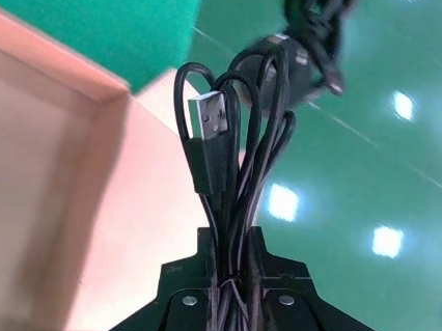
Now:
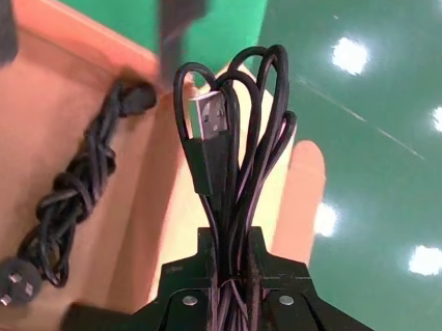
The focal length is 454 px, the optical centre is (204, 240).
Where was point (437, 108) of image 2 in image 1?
[390, 96]
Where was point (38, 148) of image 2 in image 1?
out of view
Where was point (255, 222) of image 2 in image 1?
hidden
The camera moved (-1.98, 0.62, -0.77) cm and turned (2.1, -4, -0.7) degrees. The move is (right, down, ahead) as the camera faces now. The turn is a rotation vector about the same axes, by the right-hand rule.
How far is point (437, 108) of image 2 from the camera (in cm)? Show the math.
Same point in image 1: (390, 96)
Lens distortion: small
Without the rotation = (390, 96) rotated by (-2.1, 4, 0.7) degrees = (428, 112)
Parallax in x = 428 - 437 = -9 px, too small to triangulate
Depth by eye ≈ 68.4 cm
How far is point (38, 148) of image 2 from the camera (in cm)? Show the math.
Same point in image 1: out of view, so can't triangulate
Depth by eye ≈ 34.9 cm
